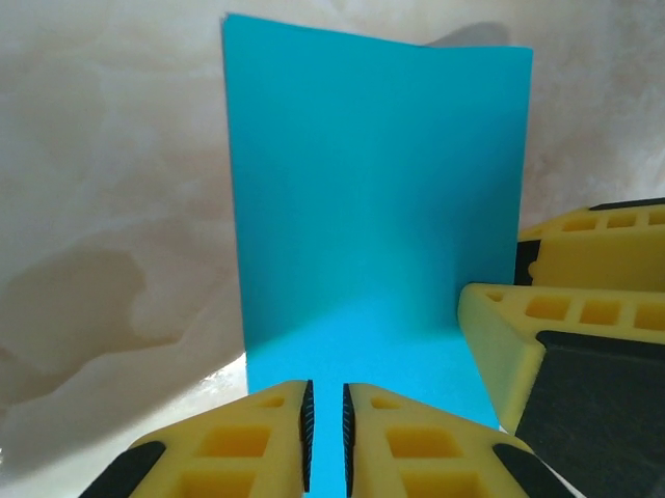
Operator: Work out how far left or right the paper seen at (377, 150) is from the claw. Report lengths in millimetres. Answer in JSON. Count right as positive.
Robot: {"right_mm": 13}
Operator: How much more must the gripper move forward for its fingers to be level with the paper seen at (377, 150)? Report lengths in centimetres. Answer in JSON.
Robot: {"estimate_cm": 5}
